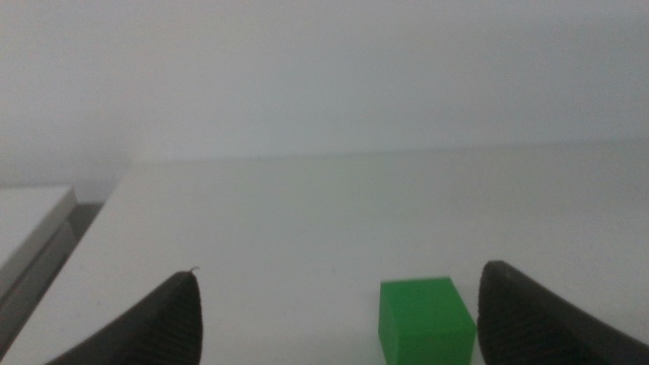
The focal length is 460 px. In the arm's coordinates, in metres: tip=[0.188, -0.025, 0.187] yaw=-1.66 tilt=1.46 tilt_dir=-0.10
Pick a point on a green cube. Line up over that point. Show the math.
Green cube: pixel (427, 325)
Going straight down, the gripper lands: below the picture
Error right in the picture: about 0.057 m
Error up in the picture: about 0.110 m
Picture right, in the arm's axes = (cos(yaw), sin(yaw)) = (cos(-1.66), sin(-1.66)) = (-0.089, -0.996)
Picture up, in the arm's axes = (-sin(yaw), cos(yaw)) = (0.996, -0.089)
Move = error right * picture right + error up * picture up = 0.057 * (-0.089, -0.996) + 0.110 * (0.996, -0.089) = (0.104, -0.067) m
Goal = tip + move = (0.188, -0.025) + (0.104, -0.067) = (0.292, -0.092) m
Length of the move = sqrt(0.104^2 + (-0.067)^2) = 0.124 m
Already lined up (within 0.02 m)? 0.124 >= 0.02, so no
